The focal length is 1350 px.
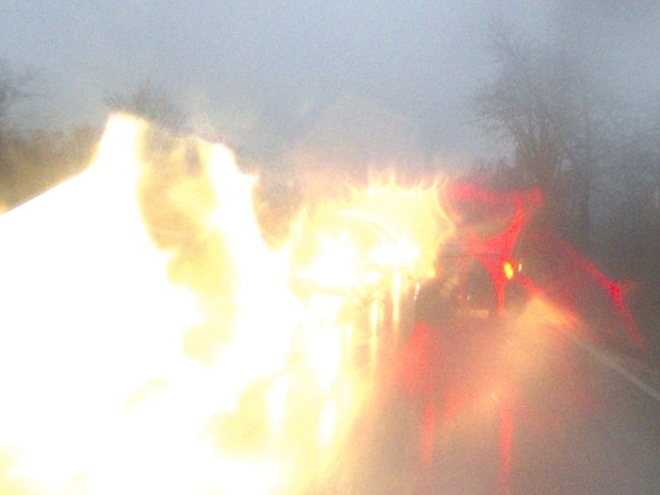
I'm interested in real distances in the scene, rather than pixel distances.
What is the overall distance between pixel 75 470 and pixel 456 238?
1078 centimetres

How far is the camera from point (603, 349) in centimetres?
1899

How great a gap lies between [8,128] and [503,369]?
18.9 meters

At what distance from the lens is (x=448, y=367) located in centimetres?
1915

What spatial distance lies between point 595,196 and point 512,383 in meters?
2.78

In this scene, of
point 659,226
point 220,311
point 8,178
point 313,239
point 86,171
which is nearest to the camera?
point 220,311

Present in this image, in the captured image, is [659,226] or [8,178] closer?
[659,226]

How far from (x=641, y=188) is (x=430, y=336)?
11.8ft

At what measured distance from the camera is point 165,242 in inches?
667

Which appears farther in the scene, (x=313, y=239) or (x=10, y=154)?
(x=313, y=239)

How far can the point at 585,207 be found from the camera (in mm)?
18945

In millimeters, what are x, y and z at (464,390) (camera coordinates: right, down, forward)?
(1901, 1933, 19079)

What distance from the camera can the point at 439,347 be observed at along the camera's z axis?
62.8 ft

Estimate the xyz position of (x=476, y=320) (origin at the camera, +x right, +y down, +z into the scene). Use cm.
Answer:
(208, 100, 1910)

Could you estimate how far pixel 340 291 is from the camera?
136 ft

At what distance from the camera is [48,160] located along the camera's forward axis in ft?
119

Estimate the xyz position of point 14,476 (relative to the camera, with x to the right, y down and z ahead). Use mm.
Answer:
(-2006, 1398, 8955)

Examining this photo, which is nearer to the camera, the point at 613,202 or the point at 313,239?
the point at 613,202

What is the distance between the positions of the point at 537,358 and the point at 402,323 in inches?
78.5

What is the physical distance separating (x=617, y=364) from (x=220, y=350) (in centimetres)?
504

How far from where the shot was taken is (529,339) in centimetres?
1898

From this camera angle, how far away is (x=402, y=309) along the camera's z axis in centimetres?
1936

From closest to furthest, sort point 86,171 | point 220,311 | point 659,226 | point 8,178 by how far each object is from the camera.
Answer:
point 220,311, point 659,226, point 8,178, point 86,171
